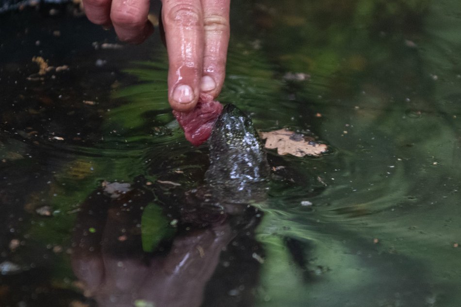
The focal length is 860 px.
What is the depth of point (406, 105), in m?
0.58
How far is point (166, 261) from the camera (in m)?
0.42
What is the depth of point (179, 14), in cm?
46.4
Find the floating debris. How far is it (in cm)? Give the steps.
Location: (292, 143)
Edges: (261, 136), (326, 150)
Size in the image = √((326 - 261)² + (150 - 136)²) = 66 px
True size ≈ 4.0 cm
Distance = focal length · true size / size in the image = 860 · 4.0 / 66 = 52.1 cm
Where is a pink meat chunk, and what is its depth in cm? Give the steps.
Location: (199, 119)
Edges: (186, 139), (213, 99)
Size in the image = √((213 - 186)² + (139 - 99)²) = 48 px
True size ≈ 2.6 cm
Distance = focal length · true size / size in the image = 860 · 2.6 / 48 = 46.6 cm
